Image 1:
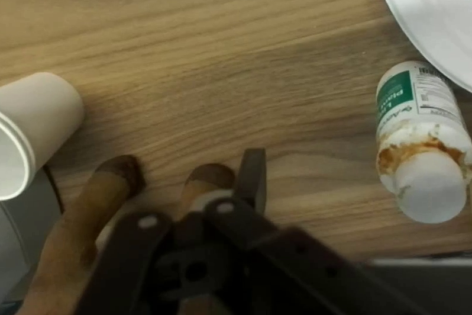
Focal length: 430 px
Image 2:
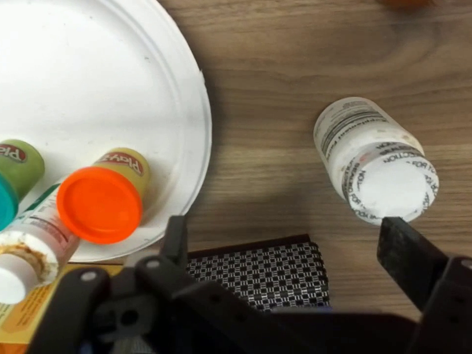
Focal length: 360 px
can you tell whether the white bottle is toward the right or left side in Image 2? right
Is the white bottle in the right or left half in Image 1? right
